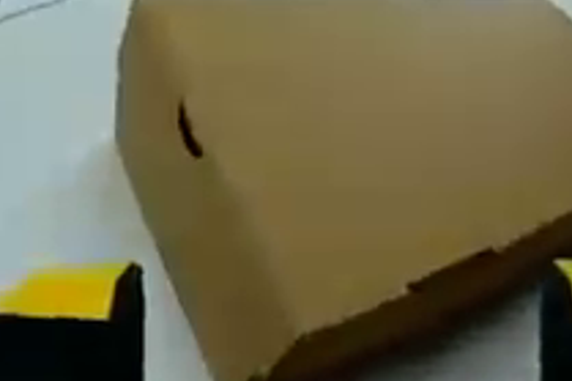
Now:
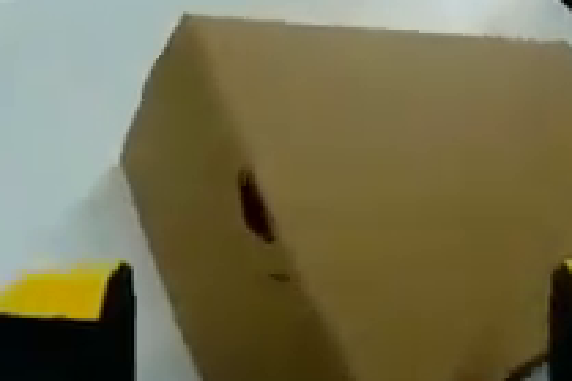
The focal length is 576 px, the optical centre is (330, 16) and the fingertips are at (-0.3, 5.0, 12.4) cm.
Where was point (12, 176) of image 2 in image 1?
[17, 158]
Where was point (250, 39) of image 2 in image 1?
[206, 10]
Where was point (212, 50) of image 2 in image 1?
[170, 23]
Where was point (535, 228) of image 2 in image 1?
[504, 172]
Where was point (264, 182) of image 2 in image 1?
[197, 119]
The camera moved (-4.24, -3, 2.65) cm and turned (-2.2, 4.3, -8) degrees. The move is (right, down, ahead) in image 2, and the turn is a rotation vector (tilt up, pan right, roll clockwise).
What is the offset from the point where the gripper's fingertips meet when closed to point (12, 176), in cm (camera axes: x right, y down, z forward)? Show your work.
Match in image 1: (17, 158)
Lens distortion: too large to triangulate
Depth by eye ~ 20.3 cm
Right of the camera ~ -13.0 cm
Down from the camera ~ 6.5 cm
Offset = (right, down, depth) - fingertips = (-13.0, 6.5, 20.3) - (-0.3, 5.0, 12.4) = (-12.7, 1.5, 7.9) cm
Between the fingers? no
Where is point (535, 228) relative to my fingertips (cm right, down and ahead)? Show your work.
Match in image 1: (504, 172)
Lens distortion: too large to triangulate
Depth by eye ~ 20.9 cm
Right of the camera ~ 8.2 cm
Down from the camera ~ 8.5 cm
Offset = (right, down, depth) - fingertips = (8.2, 8.5, 20.9) - (-0.3, 5.0, 12.4) = (8.5, 3.5, 8.5) cm
Between the fingers? no
